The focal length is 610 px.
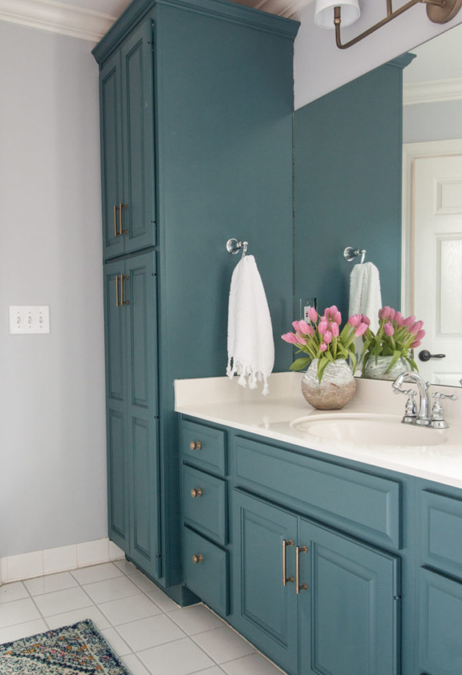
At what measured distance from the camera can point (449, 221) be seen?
5.78 feet

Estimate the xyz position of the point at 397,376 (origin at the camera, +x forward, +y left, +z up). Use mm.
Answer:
(2010, -552, -130)

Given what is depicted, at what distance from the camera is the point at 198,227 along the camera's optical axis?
2237 mm

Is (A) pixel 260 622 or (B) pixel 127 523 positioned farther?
(B) pixel 127 523

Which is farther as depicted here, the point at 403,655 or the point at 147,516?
the point at 147,516

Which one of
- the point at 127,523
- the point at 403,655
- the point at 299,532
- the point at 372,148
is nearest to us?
the point at 403,655

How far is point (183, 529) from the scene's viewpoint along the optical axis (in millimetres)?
2219

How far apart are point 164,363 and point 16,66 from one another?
1.40m

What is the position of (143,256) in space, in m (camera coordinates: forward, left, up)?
(2.27, 0.33, 0.30)

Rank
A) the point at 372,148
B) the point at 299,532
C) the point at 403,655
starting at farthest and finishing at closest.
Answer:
1. the point at 372,148
2. the point at 299,532
3. the point at 403,655

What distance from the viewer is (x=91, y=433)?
270 cm

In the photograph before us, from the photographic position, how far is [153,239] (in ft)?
7.20

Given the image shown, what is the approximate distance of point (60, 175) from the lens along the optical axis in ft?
8.54

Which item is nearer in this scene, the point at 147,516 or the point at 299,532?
the point at 299,532

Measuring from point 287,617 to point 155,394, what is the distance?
0.91 metres

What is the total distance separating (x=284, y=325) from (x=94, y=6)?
1512 mm

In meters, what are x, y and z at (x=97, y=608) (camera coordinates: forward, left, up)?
(2.27, 0.50, -1.02)

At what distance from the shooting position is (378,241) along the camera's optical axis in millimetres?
2036

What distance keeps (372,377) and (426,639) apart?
1021mm

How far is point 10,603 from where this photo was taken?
2317 mm

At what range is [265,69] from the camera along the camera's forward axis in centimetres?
237

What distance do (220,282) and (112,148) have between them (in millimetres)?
776

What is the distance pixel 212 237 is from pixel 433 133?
2.77ft
